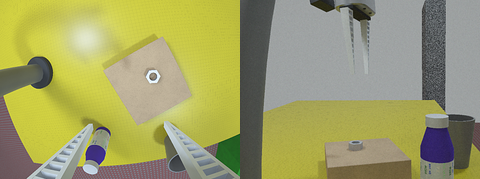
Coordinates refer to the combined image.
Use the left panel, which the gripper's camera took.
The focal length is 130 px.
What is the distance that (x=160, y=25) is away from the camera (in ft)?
0.917

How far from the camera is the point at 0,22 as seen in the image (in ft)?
0.986

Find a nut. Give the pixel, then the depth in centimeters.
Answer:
(155, 79), 26.0 centimeters

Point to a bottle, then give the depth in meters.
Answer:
(97,150), 0.256 meters

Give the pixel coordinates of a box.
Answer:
(139,87)

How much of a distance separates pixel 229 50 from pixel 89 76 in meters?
0.391

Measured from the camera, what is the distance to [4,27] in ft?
1.001

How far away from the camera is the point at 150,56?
26.1 cm

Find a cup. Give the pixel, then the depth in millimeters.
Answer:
(170, 154), 265 millimeters

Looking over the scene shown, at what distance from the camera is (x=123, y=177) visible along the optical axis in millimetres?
1561

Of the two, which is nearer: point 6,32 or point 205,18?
point 205,18

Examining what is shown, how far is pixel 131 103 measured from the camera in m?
0.287

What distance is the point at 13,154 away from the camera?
5.656 ft

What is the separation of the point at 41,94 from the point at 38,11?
0.812 ft

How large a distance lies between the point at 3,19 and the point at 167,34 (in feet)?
1.786

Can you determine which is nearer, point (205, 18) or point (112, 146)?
point (205, 18)

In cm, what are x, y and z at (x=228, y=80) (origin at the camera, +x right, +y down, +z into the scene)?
(31.2, -2.7, 29.2)

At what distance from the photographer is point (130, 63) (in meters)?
0.268

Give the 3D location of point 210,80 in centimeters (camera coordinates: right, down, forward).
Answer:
(24.1, -2.4, 29.9)

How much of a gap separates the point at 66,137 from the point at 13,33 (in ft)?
1.253

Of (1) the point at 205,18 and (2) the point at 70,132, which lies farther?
(2) the point at 70,132
